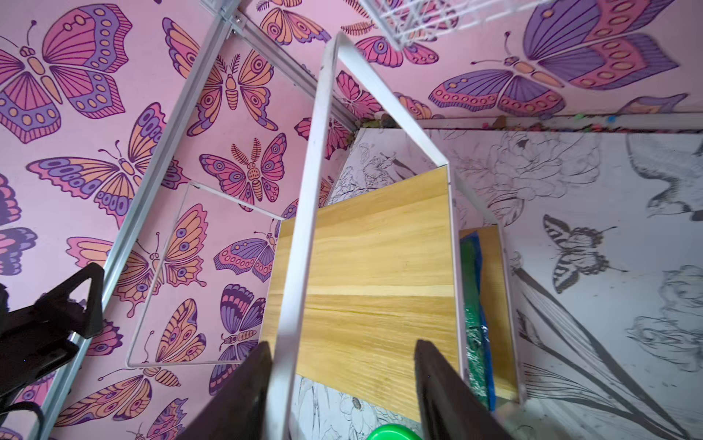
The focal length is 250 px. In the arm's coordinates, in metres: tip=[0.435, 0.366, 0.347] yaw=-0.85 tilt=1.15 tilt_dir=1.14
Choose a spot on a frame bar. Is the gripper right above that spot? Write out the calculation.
Frame bar: pixel (300, 304)
Going straight down, the gripper lands at: (528, 367)
Gap right in the image ~ -0.007 m
Gap up in the image ~ 0.017 m
Image right, in the arm's axes = (cos(yaw), sin(yaw)) = (cos(-0.85), sin(-0.85)) = (0.660, -0.751)
Image up, in the arm's axes = (-sin(yaw), cos(yaw)) = (0.751, 0.660)
Move = gap right * image right + gap up * image up = -0.007 * (0.660, -0.751) + 0.017 * (0.751, 0.660) = (0.008, 0.016) m
Goal = tip + move = (0.435, 0.366) + (0.008, 0.016) = (0.443, 0.382) m
Length of the move = sqrt(0.008**2 + 0.016**2) = 0.018 m
Lined up (within 0.02 m)? 0.018 < 0.02, so yes
